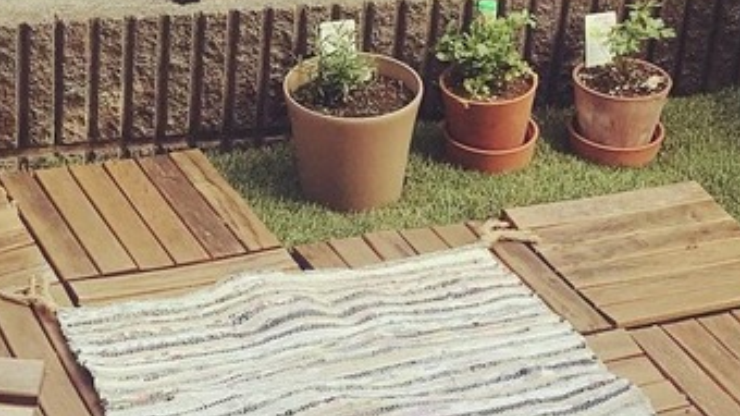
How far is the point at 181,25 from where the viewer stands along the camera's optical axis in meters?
3.88

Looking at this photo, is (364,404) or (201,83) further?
(201,83)

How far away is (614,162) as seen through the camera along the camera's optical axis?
408 centimetres

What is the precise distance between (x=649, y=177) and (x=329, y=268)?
0.85 m

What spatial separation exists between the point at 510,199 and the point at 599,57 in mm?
447

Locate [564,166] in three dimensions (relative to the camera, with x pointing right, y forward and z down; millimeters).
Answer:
(411, 4065, -88)

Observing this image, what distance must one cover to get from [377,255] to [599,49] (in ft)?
2.77

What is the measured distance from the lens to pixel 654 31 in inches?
162

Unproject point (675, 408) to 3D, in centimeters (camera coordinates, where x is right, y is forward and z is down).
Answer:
(51, 326, 34)

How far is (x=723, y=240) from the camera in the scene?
3.77 m

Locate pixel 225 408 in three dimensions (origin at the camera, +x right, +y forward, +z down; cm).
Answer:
(-24, 312, 33)

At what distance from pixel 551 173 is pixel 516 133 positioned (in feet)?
0.37

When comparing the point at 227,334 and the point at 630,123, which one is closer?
the point at 227,334

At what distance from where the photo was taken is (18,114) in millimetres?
3835

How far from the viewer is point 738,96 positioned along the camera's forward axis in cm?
442

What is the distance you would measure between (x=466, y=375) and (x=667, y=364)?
367 mm

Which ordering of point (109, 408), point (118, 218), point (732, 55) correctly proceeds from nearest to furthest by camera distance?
1. point (109, 408)
2. point (118, 218)
3. point (732, 55)

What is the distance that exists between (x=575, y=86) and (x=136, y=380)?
1.38 metres

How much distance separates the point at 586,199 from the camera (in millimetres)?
3895

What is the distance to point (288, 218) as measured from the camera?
3.77 m

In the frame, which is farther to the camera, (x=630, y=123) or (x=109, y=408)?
(x=630, y=123)

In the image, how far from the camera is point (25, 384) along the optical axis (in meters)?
2.12

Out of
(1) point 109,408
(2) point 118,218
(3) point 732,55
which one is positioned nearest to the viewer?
(1) point 109,408
